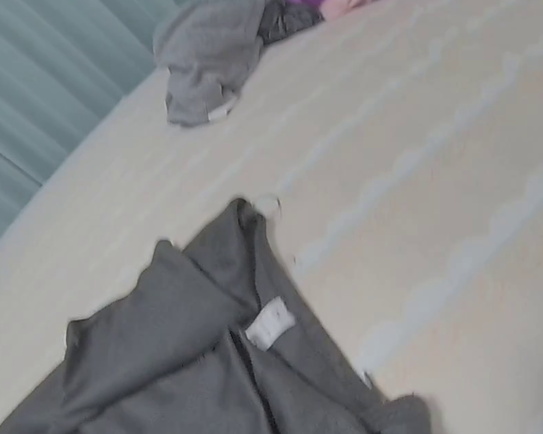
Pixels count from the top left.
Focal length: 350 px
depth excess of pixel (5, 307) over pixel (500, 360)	0.45 metres
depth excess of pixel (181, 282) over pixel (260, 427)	0.11 metres
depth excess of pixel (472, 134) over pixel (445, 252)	0.04 metres
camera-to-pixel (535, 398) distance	0.10 metres
